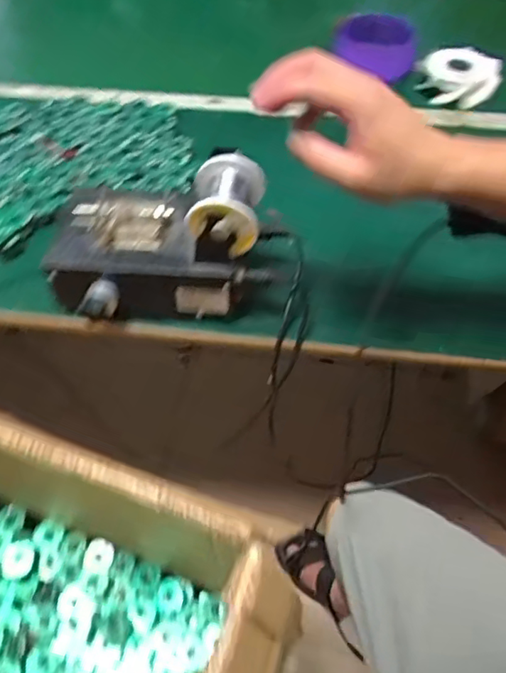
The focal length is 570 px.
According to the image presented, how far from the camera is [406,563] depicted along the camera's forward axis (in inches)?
25.02

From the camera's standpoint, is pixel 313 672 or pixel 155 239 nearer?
pixel 155 239

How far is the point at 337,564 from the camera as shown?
2.111 ft

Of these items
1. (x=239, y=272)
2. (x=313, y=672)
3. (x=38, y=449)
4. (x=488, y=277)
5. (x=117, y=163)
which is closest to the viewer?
(x=38, y=449)

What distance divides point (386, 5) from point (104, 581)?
1.316 m

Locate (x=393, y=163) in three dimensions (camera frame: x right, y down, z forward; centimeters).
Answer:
(10.2, -12.6, 41.0)

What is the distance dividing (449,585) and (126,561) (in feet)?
1.181

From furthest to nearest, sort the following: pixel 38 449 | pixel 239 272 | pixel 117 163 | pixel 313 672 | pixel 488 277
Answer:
1. pixel 313 672
2. pixel 117 163
3. pixel 488 277
4. pixel 239 272
5. pixel 38 449

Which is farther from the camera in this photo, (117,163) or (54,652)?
(117,163)

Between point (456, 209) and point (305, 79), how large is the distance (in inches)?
6.40

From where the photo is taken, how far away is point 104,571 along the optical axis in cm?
64.5

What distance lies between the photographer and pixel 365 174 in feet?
1.374

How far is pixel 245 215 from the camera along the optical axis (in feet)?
1.605

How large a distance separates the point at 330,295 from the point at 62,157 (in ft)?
1.319

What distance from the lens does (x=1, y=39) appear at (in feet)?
4.466

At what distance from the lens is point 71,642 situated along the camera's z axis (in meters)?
0.602

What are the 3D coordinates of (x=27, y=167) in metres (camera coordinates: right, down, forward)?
(-0.287, -0.215, 0.722)

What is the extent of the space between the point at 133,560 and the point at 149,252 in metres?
0.355

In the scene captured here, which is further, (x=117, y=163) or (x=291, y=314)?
(x=117, y=163)

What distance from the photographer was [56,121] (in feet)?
2.558

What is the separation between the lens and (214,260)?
54.8cm

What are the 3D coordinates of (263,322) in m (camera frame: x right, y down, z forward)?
(0.011, -0.015, 0.592)

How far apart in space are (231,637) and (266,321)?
30.8 centimetres
